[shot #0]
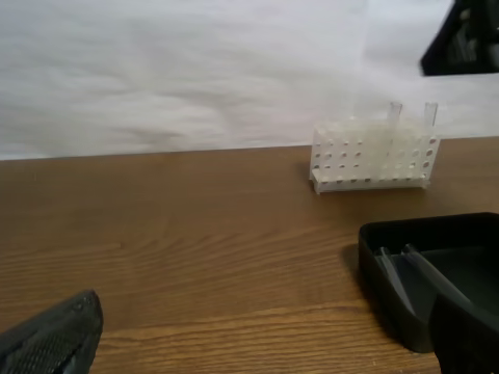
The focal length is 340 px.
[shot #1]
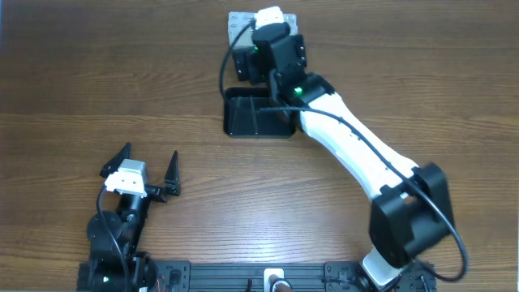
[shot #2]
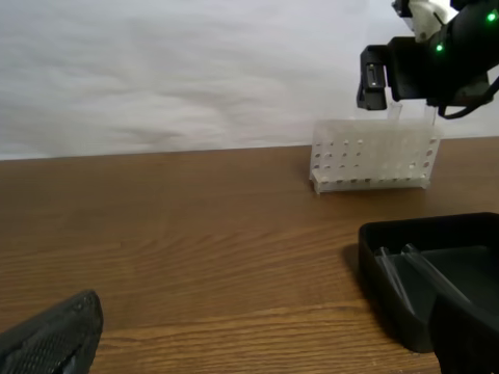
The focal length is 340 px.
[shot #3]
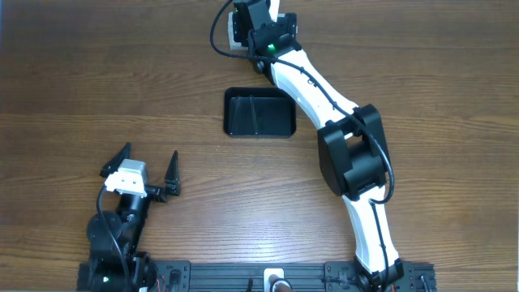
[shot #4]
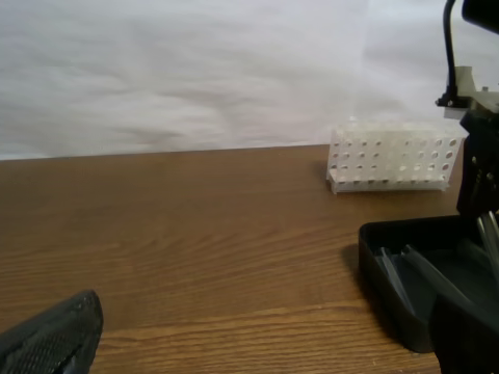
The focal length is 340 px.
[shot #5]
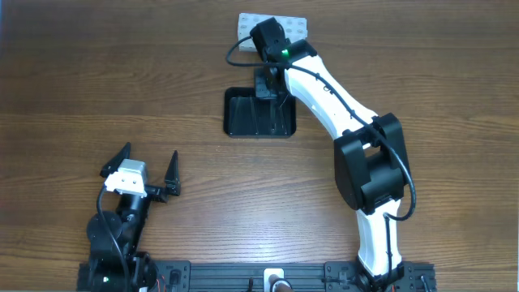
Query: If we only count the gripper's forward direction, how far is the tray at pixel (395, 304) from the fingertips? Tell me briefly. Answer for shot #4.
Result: Close to 0.142 metres.
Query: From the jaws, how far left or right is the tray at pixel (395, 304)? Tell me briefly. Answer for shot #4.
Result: 0.107 metres right, approximately.
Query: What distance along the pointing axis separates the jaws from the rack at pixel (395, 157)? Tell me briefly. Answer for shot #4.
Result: Approximately 0.387 metres.
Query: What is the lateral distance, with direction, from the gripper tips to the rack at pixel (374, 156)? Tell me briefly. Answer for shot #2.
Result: For the rack at pixel (374, 156): 0.146 metres right.
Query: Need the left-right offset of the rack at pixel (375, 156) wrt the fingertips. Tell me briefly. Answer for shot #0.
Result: 0.148 metres right or so.
